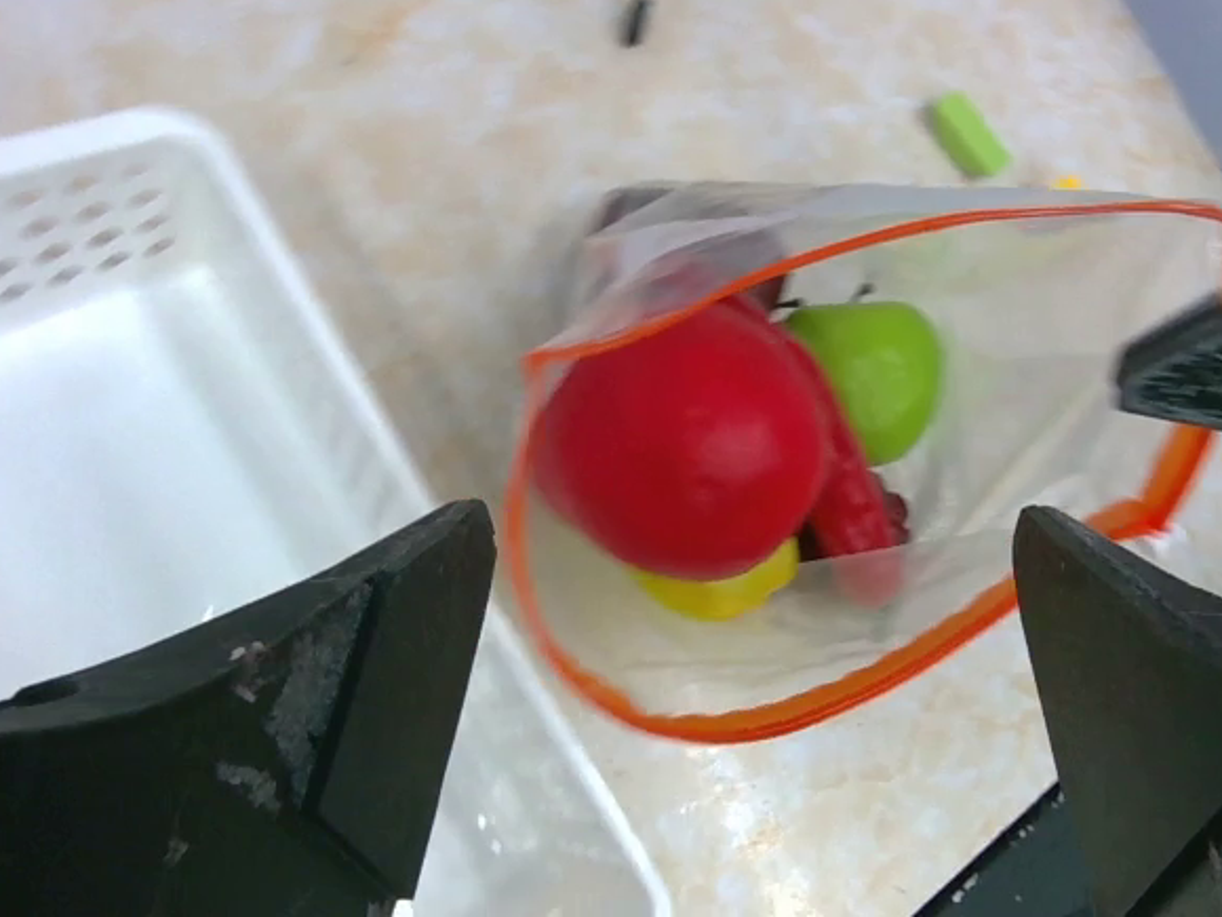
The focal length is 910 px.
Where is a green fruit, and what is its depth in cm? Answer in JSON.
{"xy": [871, 338], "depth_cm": 38.1}
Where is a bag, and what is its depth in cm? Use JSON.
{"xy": [702, 684], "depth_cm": 37.0}
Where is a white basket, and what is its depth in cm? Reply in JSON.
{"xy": [119, 452], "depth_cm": 31.0}
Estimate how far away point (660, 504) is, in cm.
23.1
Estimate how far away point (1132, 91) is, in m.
0.64
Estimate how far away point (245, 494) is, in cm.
32.3
